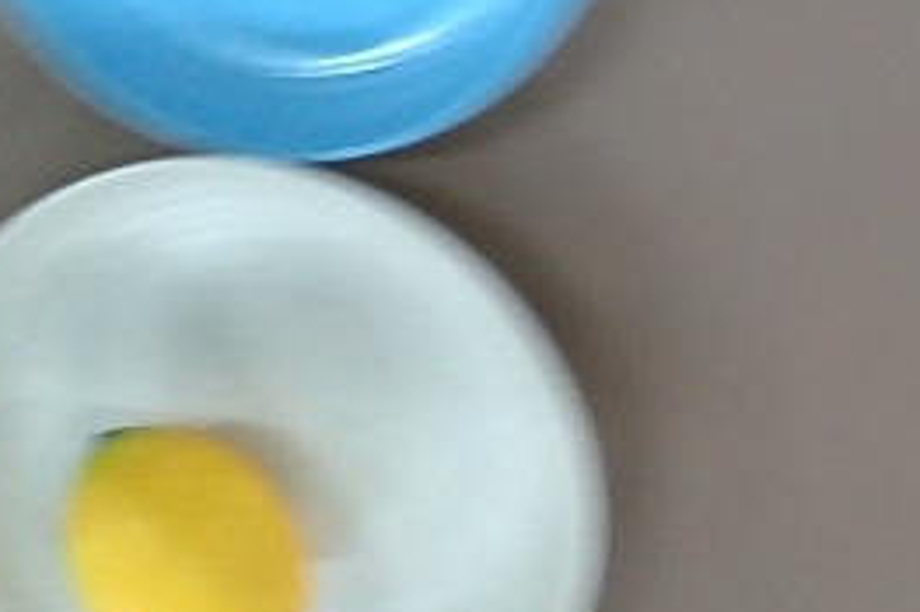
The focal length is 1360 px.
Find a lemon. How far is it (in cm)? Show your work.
Position in the image: (187, 554)
Edges: (68, 556), (306, 556)
Size in the image = 306 − 68 = 238 px
True size ≈ 7.0 cm
Distance = focal length × true size / size in the image = 1360 × 7.0 / 238 = 40.0 cm
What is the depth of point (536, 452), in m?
0.422
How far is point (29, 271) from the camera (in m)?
0.423
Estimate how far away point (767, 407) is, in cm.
43.1
